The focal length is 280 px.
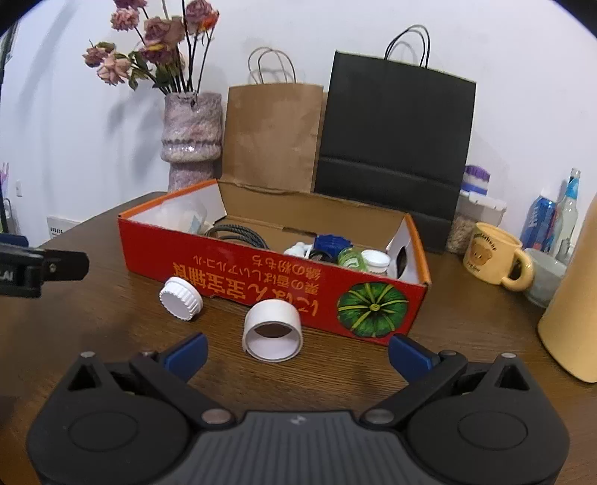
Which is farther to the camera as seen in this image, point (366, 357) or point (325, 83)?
point (325, 83)

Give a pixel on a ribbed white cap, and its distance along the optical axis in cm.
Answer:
(182, 293), 21.9 cm

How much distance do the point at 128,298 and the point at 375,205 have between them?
39.7cm

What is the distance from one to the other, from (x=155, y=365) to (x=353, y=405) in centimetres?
15.1

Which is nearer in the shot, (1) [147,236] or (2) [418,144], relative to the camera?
(1) [147,236]

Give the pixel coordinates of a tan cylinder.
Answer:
(574, 310)

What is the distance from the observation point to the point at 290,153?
0.488 metres

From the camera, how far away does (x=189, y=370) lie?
0.106 meters

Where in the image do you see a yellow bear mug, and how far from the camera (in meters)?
(494, 255), 0.361 meters

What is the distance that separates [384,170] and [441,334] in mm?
290

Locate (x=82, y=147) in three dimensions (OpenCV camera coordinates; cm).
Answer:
(-73.8, -41.3, 65.2)

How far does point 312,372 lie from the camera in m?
0.206

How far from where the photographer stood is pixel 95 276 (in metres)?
0.277

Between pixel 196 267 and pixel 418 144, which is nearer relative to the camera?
pixel 196 267

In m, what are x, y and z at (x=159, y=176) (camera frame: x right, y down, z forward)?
(-0.378, -0.251, 0.648)

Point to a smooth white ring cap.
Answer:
(271, 330)

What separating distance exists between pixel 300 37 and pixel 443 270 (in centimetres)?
54.0

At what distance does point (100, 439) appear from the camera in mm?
38

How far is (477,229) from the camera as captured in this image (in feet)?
1.271

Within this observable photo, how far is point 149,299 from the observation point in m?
0.256

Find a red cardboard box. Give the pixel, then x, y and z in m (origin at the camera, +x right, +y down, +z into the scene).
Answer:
(238, 269), at (-0.054, 0.000, 0.241)

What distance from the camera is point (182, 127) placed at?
1.479 feet
